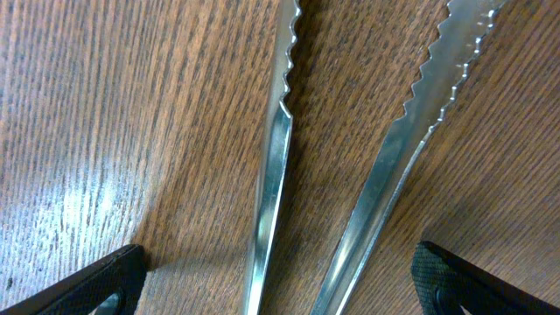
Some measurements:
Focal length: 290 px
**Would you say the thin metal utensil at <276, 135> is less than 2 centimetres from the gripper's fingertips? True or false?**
false

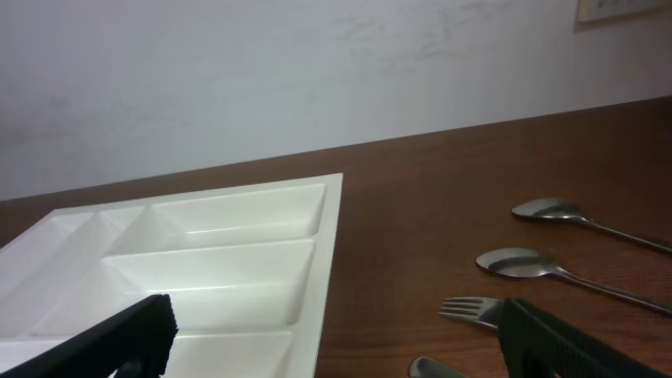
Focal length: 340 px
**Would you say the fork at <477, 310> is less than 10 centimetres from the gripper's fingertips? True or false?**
false

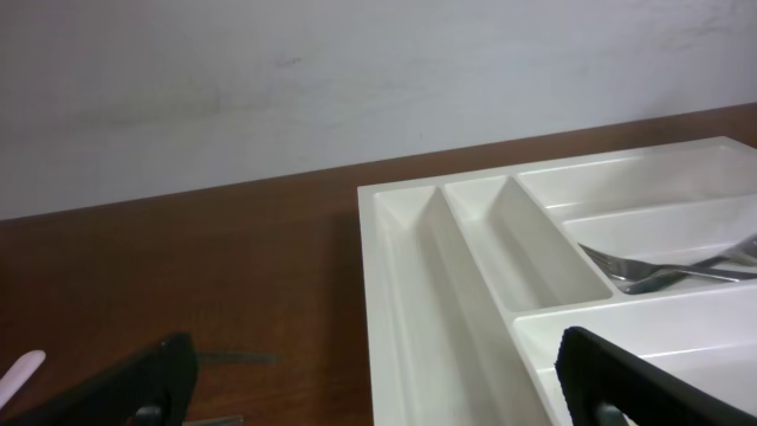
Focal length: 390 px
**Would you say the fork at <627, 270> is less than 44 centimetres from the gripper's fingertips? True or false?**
true

